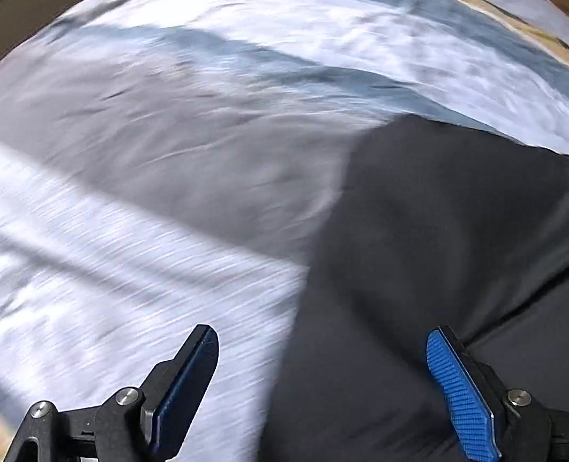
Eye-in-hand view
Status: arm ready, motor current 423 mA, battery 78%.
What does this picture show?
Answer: Two black gripper fingers, one with a ribbed blue pad showing, are over a piece of dark fabric lying on a blurry grey, white and bluish patterned cloth surface.
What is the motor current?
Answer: 423 mA
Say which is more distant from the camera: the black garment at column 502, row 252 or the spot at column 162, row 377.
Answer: black garment at column 502, row 252
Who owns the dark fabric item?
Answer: I can't tell from the photo.
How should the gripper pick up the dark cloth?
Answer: Pinch a fold or an edge of the cloth between the fingers and lift it slowly so it doesn't snag.
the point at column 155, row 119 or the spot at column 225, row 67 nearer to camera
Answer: point at column 155, row 119
